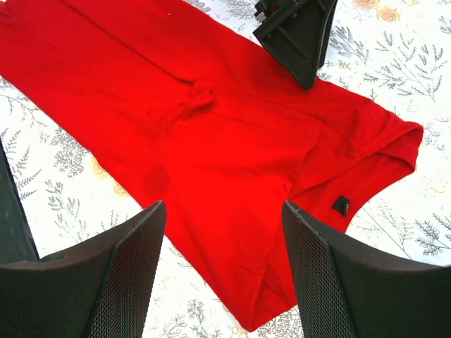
left or right to line up w/ the red cloth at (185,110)?

For the red cloth, it's left.

How far forward until the jaws are level with the red cloth (cm)?

19.3 cm.

